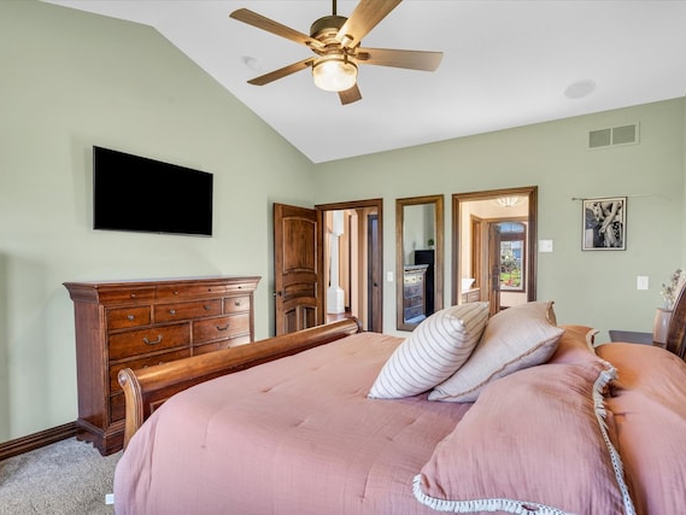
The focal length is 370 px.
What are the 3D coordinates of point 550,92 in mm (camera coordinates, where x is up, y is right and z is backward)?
(1481, 1853, -3373)

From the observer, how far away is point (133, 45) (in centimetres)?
318

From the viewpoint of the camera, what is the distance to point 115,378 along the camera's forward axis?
2.57 meters

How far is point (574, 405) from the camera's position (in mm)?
940

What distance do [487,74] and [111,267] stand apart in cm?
361

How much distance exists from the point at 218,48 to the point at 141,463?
341 cm

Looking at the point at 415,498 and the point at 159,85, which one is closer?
the point at 415,498

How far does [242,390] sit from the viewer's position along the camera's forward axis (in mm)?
1458

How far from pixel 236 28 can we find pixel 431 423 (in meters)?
3.36

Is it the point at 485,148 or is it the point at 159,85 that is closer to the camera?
the point at 159,85

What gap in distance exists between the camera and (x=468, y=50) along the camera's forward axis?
3.01m

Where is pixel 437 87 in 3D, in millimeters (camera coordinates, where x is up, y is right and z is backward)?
(1596, 877, -3504)

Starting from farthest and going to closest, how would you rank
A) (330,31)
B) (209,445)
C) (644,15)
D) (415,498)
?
1. (644,15)
2. (330,31)
3. (209,445)
4. (415,498)

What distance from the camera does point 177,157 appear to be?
3565 mm

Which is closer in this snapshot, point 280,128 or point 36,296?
point 36,296

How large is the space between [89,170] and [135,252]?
750 mm

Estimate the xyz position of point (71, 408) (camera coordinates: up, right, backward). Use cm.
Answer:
(-115, -207, -277)

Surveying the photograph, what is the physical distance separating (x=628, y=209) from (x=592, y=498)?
359cm

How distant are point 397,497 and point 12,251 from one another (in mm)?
2957

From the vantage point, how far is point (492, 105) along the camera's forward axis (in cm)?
365

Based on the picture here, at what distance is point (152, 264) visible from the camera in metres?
3.36

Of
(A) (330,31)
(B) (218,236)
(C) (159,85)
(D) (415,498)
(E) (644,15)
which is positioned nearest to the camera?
(D) (415,498)

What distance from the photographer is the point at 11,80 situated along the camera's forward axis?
249cm
